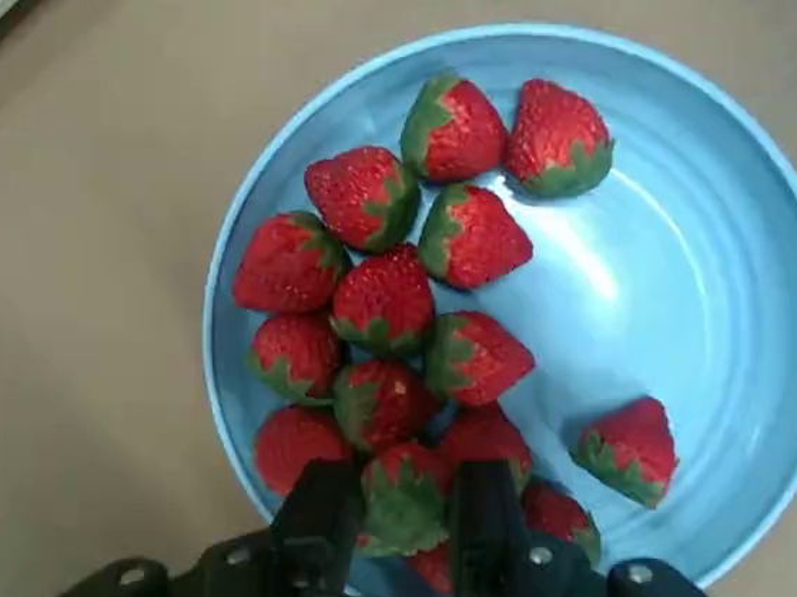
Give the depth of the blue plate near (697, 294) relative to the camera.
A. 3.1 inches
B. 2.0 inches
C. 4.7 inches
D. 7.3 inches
D. 7.3 inches
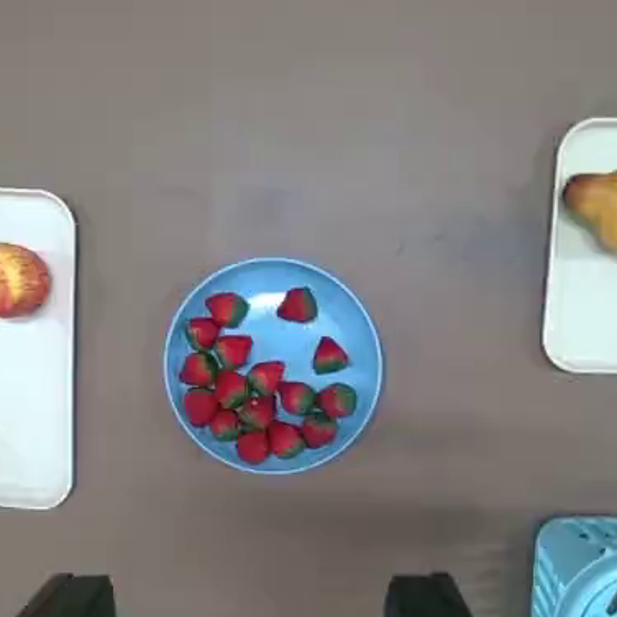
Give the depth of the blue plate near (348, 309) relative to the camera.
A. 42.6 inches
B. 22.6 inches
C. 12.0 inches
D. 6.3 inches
B. 22.6 inches
